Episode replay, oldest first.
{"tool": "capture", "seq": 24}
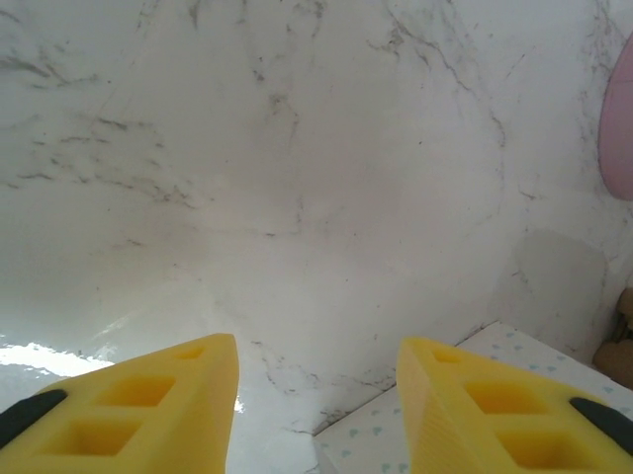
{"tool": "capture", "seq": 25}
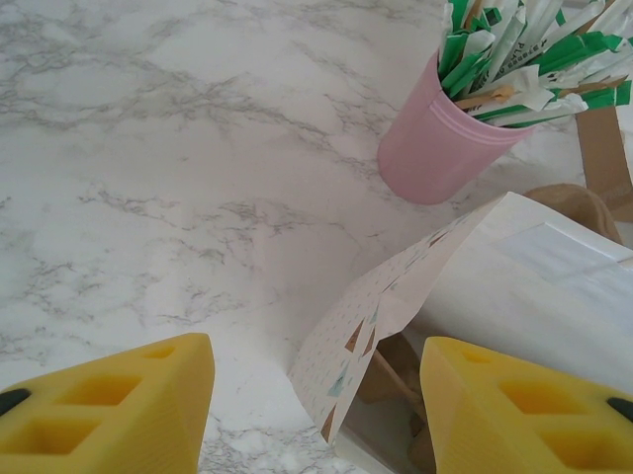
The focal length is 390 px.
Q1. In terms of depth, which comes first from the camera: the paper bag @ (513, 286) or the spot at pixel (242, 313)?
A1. the paper bag @ (513, 286)

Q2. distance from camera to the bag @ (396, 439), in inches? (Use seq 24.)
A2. 5.7 in

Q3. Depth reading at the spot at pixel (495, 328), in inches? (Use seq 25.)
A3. 11.0 in

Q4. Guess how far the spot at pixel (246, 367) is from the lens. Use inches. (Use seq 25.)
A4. 14.4 in

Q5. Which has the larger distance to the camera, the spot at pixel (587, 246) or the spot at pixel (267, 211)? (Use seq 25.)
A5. the spot at pixel (267, 211)

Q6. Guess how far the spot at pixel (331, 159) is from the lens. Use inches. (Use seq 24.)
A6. 5.0 in

